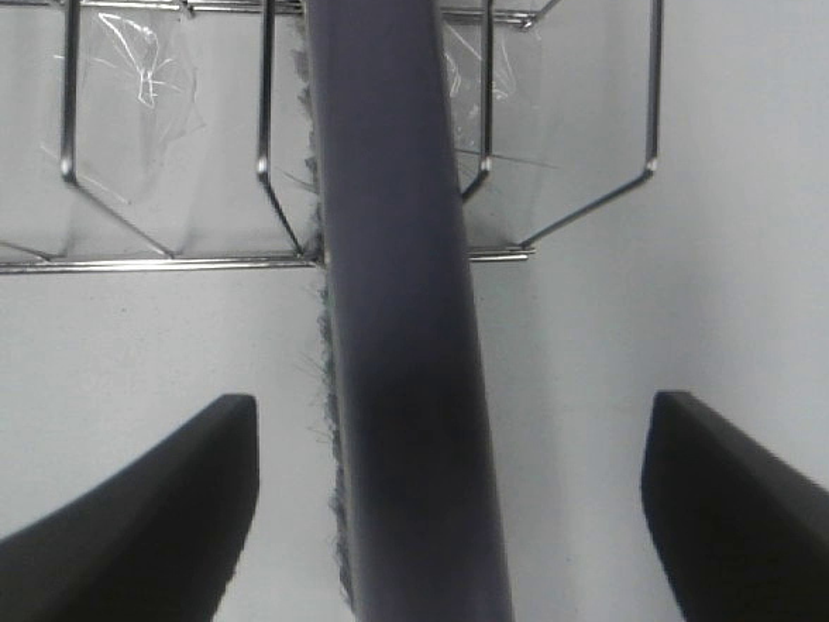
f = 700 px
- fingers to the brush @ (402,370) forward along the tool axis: 2.0 cm
